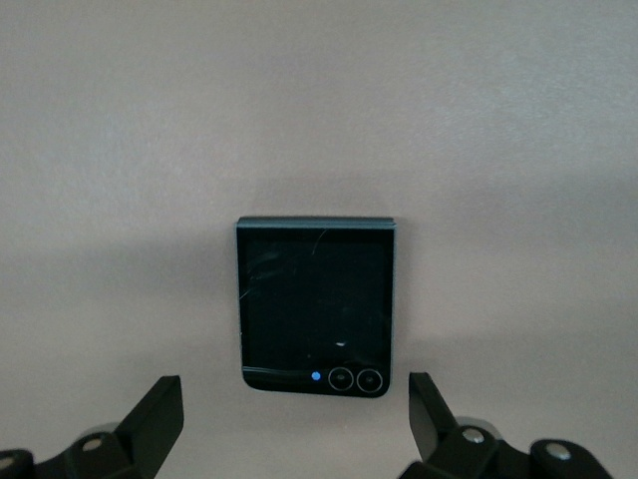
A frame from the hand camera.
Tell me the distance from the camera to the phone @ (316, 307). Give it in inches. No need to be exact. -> 7
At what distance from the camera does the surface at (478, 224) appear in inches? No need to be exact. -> 7
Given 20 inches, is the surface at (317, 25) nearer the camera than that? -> yes
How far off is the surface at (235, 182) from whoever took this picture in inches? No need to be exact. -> 7
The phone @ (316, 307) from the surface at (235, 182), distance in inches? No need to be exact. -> 3
